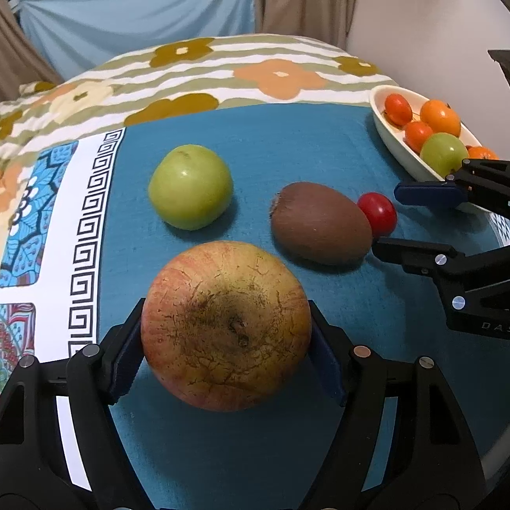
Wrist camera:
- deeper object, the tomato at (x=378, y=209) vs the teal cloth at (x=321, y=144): The teal cloth.
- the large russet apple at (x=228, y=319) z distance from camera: 7.7 cm.
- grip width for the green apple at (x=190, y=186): 5.0 cm.
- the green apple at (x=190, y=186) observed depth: 12.9 cm.
